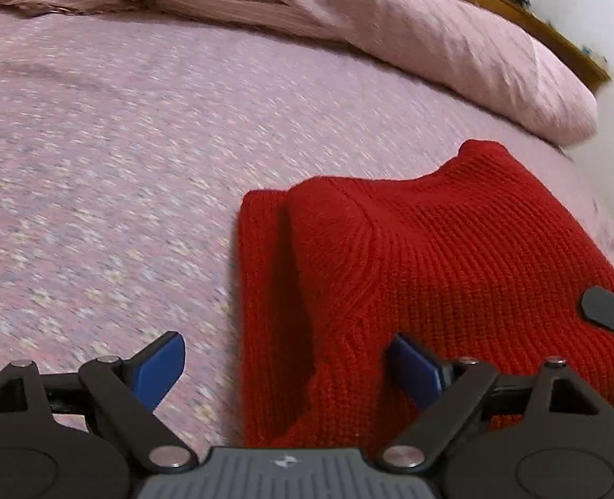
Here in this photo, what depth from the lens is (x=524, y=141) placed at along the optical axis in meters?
0.725

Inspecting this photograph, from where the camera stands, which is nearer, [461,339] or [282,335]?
[461,339]

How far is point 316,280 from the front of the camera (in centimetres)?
17.2

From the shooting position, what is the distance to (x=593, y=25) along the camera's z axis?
159.2 centimetres

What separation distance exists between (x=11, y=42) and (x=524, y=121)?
0.946 metres

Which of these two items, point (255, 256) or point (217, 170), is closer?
point (255, 256)

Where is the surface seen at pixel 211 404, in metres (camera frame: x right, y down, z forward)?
(-0.051, 0.083, 0.197)

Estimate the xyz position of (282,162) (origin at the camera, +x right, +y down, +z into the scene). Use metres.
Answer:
(-0.023, -0.080, 0.361)

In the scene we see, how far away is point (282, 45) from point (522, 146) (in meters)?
0.502

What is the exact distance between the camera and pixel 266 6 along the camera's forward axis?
20.73 inches

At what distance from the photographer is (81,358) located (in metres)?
0.181

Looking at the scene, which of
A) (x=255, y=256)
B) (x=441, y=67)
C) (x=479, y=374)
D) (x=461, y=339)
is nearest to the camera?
(x=479, y=374)

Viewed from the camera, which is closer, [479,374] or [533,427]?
[533,427]

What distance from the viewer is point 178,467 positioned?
57 millimetres

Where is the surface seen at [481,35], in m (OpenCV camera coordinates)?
(0.360, -0.431, 0.666)

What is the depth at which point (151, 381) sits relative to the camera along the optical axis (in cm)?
10.7

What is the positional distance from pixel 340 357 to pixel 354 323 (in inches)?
0.60

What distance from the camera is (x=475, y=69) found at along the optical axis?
2.163 ft

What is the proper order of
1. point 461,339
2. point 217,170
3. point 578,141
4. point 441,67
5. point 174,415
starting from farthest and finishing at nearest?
point 578,141, point 441,67, point 217,170, point 174,415, point 461,339

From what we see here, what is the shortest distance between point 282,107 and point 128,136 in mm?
189

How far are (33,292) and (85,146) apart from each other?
0.459ft

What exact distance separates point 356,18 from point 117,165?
1.616 ft

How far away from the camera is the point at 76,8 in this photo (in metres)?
0.427
